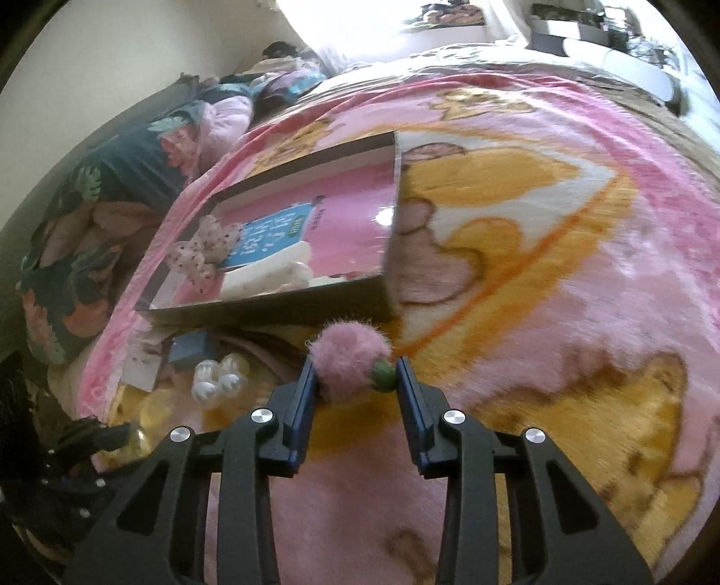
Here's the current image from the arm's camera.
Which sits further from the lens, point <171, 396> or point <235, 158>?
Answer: point <235, 158>
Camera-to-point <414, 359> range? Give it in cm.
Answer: 15.2 centimeters
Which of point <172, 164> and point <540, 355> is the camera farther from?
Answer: point <172, 164>
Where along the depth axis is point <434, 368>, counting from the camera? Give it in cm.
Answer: 14.4 centimeters
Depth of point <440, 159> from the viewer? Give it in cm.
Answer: 27.8 centimeters
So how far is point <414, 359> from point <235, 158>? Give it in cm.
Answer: 67.1 centimeters
